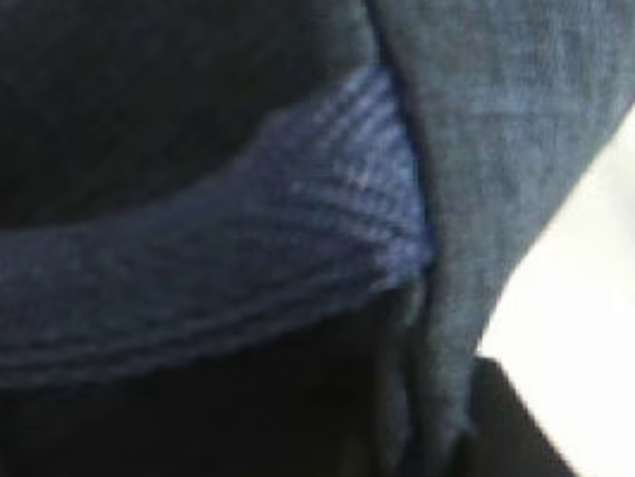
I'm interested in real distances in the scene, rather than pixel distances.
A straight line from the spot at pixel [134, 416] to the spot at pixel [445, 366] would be three centimetres long.
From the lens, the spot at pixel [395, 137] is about ten centimetres away.
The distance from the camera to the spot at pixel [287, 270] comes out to ten centimetres.
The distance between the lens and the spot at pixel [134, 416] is eleven centimetres.
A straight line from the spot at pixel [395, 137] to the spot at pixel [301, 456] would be three centimetres long.
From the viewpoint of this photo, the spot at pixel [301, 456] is ten centimetres away.
